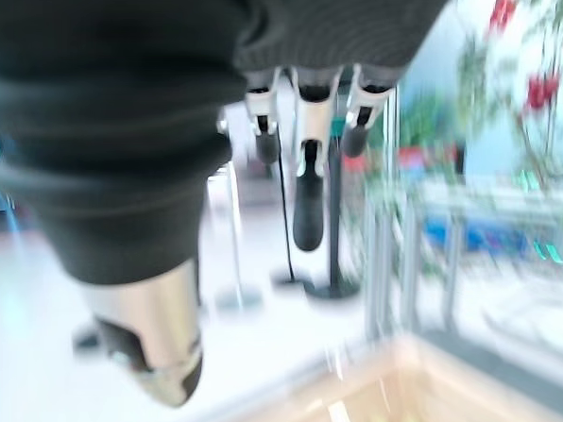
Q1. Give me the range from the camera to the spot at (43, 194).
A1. 6cm

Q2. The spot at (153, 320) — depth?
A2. 12cm

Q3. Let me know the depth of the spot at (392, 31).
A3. 9cm

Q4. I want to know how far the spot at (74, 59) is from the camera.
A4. 5cm

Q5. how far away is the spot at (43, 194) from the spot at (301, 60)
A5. 7cm

